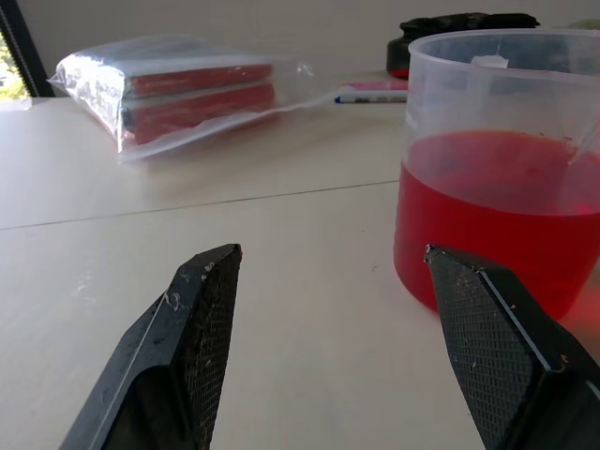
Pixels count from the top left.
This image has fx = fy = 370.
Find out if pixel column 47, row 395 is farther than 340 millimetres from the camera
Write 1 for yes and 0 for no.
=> 0
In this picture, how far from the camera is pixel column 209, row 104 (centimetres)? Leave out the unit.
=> 36.5
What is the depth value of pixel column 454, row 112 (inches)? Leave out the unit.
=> 4.9
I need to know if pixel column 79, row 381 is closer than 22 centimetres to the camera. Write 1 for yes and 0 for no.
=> 1
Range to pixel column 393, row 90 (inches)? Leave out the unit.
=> 17.4
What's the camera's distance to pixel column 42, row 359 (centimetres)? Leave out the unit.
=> 15.8
